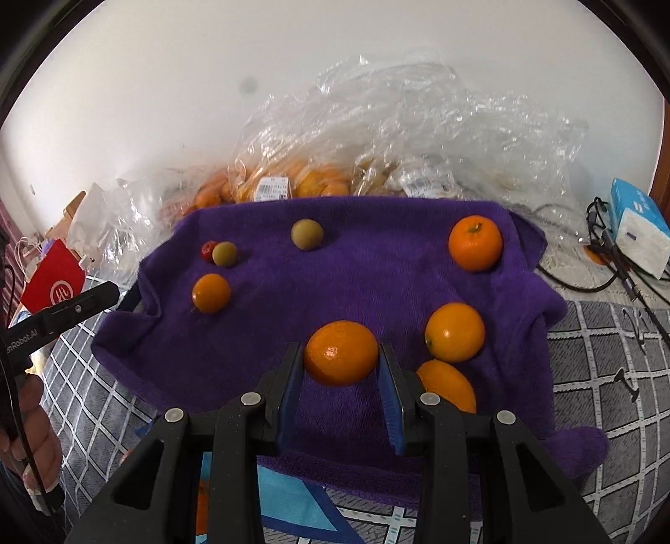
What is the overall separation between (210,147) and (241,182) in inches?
6.15

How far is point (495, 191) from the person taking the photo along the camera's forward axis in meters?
0.228

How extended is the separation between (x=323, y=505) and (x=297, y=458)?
0.141 ft

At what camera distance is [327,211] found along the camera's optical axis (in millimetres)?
229

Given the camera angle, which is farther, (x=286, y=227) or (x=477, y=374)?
(x=286, y=227)

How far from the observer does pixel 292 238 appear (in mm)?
226

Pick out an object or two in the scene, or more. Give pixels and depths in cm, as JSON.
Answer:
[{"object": "purple towel", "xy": [356, 268], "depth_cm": 20.2}, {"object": "orange", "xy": [340, 352], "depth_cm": 10.3}]

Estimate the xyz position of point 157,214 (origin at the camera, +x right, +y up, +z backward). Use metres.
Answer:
(-0.250, 0.095, -0.281)

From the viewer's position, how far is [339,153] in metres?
0.288

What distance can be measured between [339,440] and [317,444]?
0.039ft

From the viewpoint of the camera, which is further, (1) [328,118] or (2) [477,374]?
(1) [328,118]

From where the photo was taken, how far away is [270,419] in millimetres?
69

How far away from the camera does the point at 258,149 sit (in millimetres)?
302

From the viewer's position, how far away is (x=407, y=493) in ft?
0.234

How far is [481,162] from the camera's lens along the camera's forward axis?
0.750 ft

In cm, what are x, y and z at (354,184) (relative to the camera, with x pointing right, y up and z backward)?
(1.6, 11.2, -27.3)

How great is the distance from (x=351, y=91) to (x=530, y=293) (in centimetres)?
29.0

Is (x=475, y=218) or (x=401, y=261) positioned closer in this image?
(x=475, y=218)
